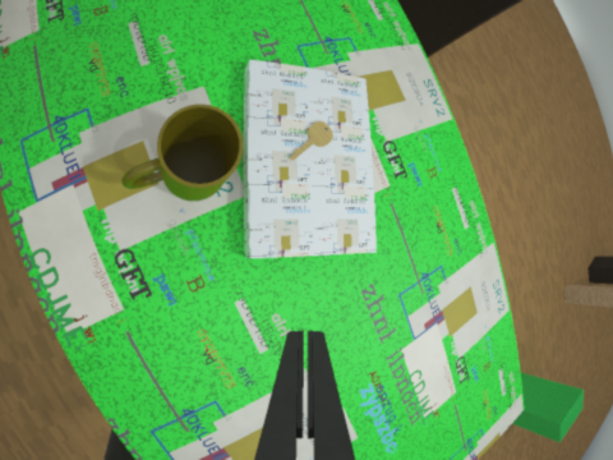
Any idea how far point x=491, y=42 is from the book at x=317, y=180? I need it in centimetres.
about 246.7 centimeters
I'd like the distance from the camera to point x=349, y=128. I need it in centimetres.
about 37.4 centimeters
Does the camera see the book at x=317, y=180 from a shorter distance than point x=459, y=369? (yes/no)
yes
Depth estimate for the key at x=316, y=138, please. I need it in centimetres.
about 35.3 centimeters
